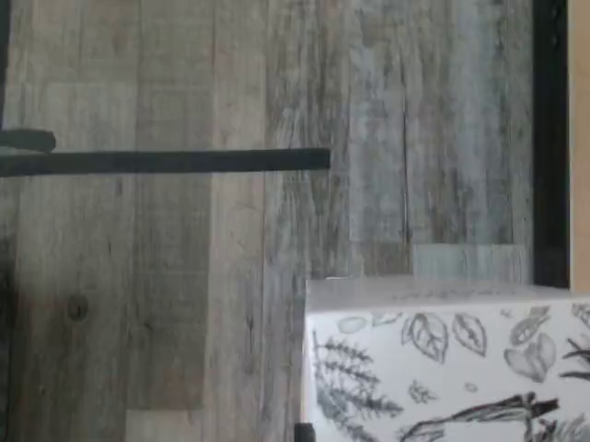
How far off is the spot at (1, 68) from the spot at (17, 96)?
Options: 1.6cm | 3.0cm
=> 3.0cm
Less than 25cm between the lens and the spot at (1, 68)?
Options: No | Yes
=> No
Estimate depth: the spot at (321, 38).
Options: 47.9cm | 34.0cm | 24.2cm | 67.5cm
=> 47.9cm
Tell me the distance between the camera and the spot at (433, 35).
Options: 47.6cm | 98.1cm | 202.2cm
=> 47.6cm
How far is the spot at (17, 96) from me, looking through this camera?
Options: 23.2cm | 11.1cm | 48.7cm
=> 48.7cm
